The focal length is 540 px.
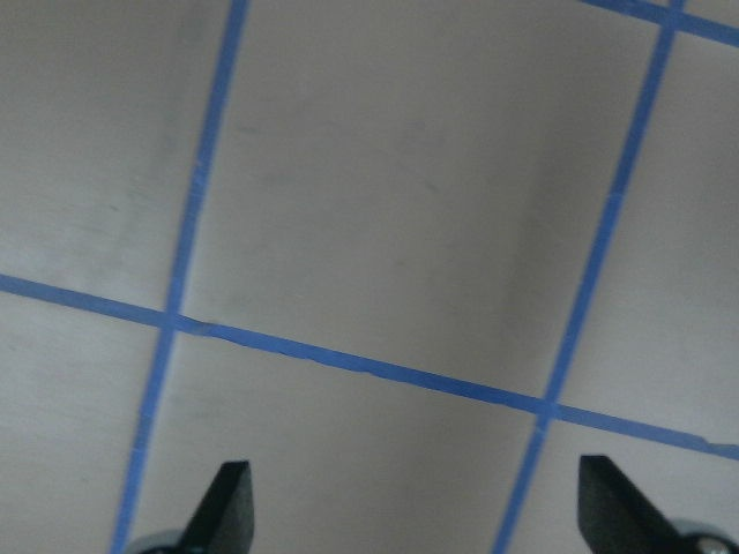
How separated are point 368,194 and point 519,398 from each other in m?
0.157

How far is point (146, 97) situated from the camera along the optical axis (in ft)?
0.986

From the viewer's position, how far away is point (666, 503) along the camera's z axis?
35.0 centimetres

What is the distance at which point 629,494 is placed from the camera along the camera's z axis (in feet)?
0.398

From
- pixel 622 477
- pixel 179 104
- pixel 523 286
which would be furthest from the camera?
pixel 523 286

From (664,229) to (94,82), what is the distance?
0.340 metres

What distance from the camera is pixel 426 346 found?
32.8 centimetres

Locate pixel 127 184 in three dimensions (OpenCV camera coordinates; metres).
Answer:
(-0.140, -0.053, 0.308)

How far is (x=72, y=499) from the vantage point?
13.26 inches

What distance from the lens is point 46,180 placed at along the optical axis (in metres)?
0.306

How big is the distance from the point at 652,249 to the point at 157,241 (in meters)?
0.294

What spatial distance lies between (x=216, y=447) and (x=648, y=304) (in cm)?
28.0

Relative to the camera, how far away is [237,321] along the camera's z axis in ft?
1.057

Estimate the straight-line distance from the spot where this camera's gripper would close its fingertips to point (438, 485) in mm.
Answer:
200

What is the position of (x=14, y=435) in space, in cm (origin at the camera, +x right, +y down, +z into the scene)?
(-22.0, 9.8, 32.9)

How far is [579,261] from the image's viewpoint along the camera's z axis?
0.323m

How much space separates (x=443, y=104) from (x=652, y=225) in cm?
14.4

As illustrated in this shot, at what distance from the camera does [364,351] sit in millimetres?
328

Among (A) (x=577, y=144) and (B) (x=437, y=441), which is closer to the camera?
(A) (x=577, y=144)

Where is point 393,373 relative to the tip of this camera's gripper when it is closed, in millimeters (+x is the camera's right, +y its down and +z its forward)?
(1, 2, 170)

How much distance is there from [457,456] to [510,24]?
25.9 cm

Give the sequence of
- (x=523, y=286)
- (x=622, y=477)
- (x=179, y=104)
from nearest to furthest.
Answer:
(x=622, y=477), (x=179, y=104), (x=523, y=286)

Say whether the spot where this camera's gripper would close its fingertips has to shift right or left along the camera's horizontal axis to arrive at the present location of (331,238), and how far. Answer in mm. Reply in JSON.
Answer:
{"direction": "left", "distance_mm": 35}

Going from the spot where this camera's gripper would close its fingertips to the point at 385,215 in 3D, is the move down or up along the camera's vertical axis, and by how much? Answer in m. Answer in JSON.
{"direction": "up", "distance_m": 0.094}

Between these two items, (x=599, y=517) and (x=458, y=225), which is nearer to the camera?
(x=599, y=517)

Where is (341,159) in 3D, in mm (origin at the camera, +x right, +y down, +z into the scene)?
(-18, -68, 309)
